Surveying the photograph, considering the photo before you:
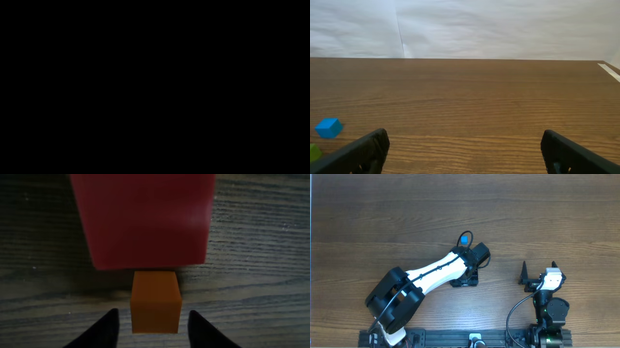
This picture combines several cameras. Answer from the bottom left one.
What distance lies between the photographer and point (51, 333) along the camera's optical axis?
0.13m

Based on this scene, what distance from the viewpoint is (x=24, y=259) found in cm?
9.4

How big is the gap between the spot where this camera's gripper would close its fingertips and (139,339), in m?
0.05

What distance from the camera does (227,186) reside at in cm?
7.6

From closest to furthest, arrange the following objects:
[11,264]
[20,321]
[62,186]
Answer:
1. [62,186]
2. [11,264]
3. [20,321]

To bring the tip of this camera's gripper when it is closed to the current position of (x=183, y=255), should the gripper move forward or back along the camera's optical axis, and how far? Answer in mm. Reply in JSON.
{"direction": "back", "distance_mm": 26}

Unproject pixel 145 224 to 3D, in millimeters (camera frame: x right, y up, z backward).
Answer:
(-2, 15, -63)

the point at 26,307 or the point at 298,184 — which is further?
the point at 26,307

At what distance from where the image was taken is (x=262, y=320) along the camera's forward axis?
0.400ft

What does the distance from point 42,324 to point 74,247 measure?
0.08m

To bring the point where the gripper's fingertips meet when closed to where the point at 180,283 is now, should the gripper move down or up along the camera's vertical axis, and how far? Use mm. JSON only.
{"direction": "up", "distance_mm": 21}

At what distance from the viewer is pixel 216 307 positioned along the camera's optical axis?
11.5cm

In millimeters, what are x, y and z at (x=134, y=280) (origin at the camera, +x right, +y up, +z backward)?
(-10, -11, -90)

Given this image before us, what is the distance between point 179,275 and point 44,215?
84mm

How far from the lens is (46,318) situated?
0.12 metres

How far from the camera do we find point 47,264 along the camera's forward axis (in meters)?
0.10

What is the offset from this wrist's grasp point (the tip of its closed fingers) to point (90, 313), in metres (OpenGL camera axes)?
(-0.046, -0.003, -0.020)

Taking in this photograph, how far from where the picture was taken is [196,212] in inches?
2.42

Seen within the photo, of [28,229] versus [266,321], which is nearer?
[28,229]

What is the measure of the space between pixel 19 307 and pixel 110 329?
0.08 m

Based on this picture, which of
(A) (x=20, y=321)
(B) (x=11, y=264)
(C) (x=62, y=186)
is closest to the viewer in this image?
(C) (x=62, y=186)

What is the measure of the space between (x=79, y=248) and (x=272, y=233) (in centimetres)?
11.1

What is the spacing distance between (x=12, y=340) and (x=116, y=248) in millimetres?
140

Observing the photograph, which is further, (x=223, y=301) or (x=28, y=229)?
(x=223, y=301)

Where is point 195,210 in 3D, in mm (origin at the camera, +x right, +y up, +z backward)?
(17, 20, -61)

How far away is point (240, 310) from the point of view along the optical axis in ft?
0.38

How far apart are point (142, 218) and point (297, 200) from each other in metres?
0.08
